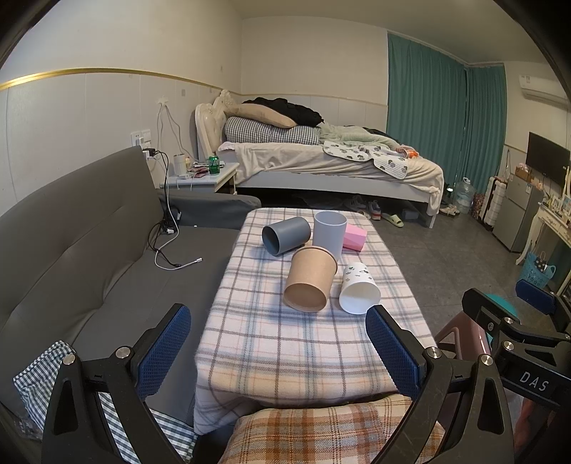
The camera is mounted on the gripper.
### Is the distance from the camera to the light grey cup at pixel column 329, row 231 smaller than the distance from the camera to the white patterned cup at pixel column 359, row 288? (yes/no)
No.

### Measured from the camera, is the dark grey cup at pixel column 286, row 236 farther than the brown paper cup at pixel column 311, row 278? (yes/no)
Yes.

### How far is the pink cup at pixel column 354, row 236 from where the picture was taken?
Approx. 50.4 centimeters.

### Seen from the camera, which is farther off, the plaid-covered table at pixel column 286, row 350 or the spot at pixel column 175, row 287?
The spot at pixel column 175, row 287.

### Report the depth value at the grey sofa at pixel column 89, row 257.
Approx. 55.2 centimeters.

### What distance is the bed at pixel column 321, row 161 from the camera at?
Approx. 157.5 centimeters.

